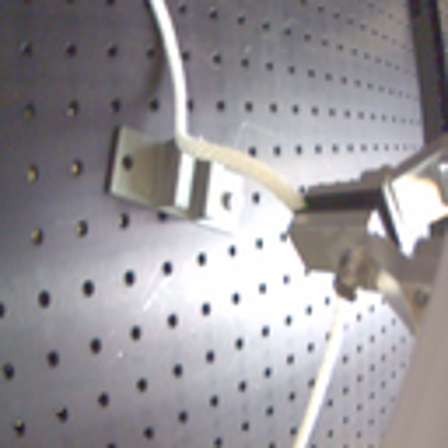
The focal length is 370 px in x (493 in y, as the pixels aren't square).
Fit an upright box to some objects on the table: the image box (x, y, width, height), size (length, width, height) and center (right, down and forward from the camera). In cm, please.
silver metal bracket: [108, 126, 134, 105], [8.7, 3.1, 2.9], [-1.9, -1.7, 20.9] cm

